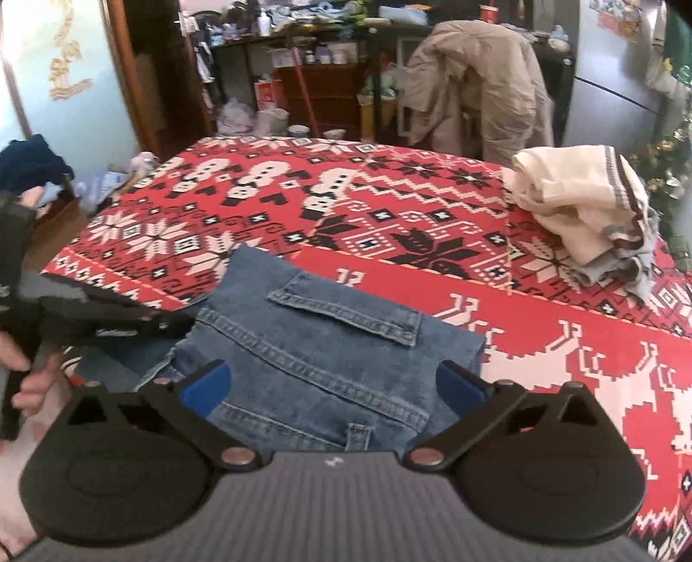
From the spot at pixel (222,437), how far is the spot at pixel (317,139)?
(A) 33.5 cm
(B) 60.3 cm
B
From the spot at pixel (539,209), how far is the spot at pixel (164,306)?
(A) 45.9 cm
(B) 27.7 cm
(C) 16.7 cm
A
From the spot at pixel (324,531), how far is the spot at pixel (79,143)?
(A) 61.0 cm
(B) 88.9 cm
(C) 189.0 cm
(D) 129.6 cm
C
How far from the camera would you say the spot at pixel (79,143) is?
(A) 39.8 cm
(B) 67.9 cm
(C) 115.8 cm
C
